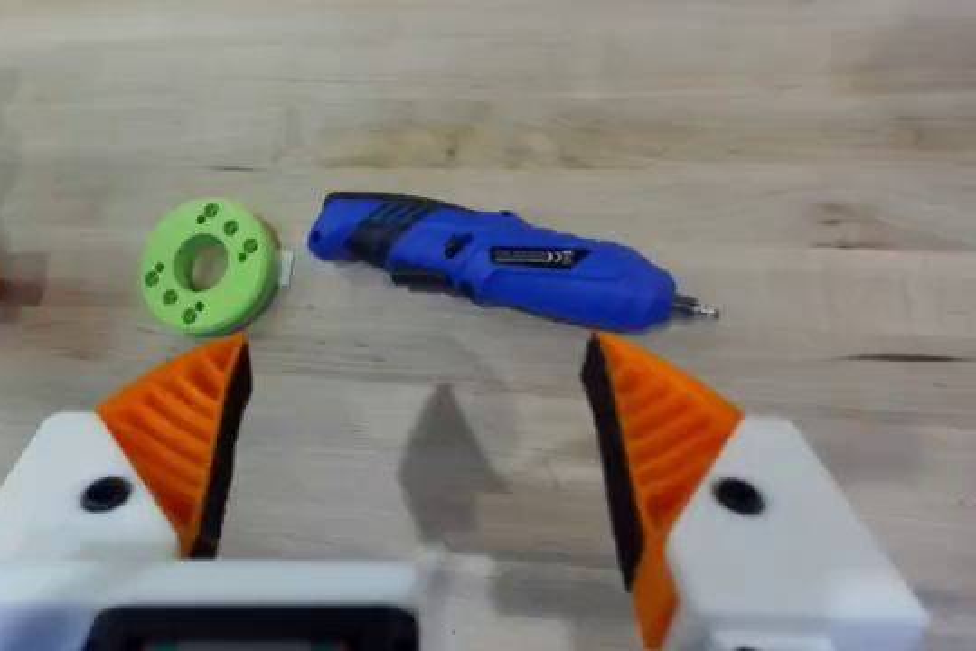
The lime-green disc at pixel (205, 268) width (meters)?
0.091
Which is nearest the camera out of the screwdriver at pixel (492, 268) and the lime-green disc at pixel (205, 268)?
screwdriver
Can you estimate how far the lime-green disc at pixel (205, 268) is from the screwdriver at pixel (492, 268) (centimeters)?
20.0
